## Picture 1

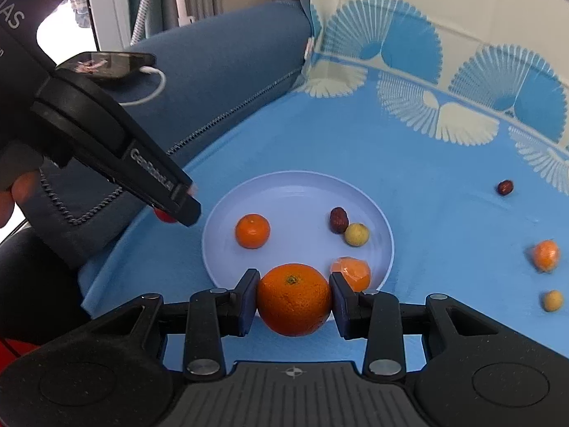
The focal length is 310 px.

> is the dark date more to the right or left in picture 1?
right
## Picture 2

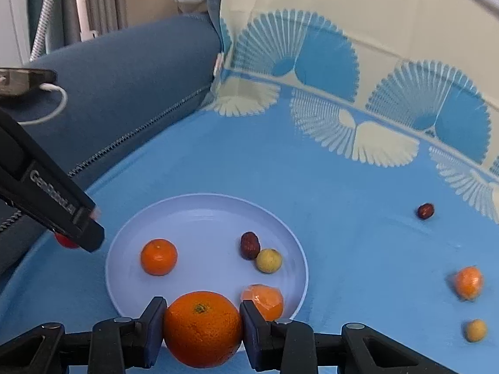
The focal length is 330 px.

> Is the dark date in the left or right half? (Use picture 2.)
right
